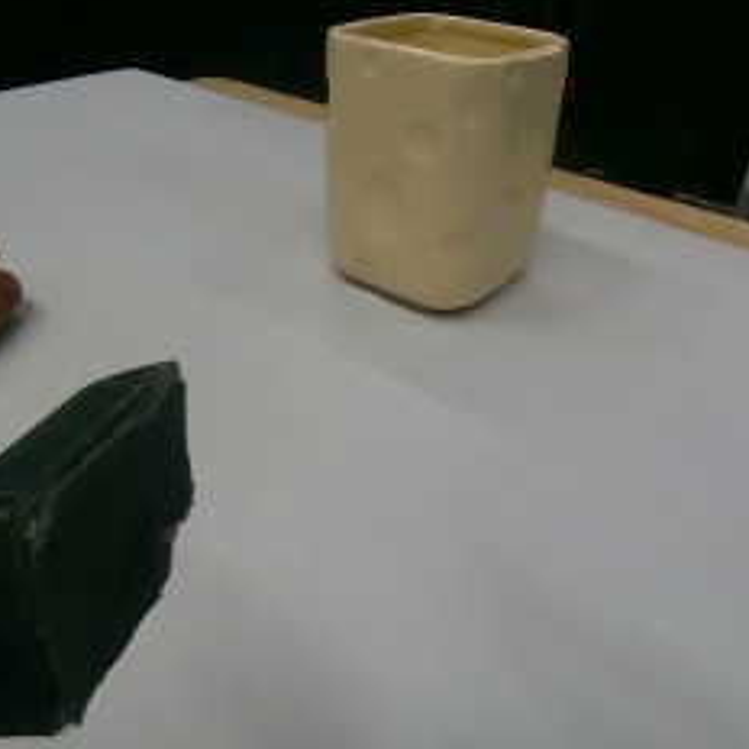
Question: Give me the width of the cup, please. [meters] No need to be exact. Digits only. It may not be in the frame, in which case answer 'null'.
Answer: 0.10

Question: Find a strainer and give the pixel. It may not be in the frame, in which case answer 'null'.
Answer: null

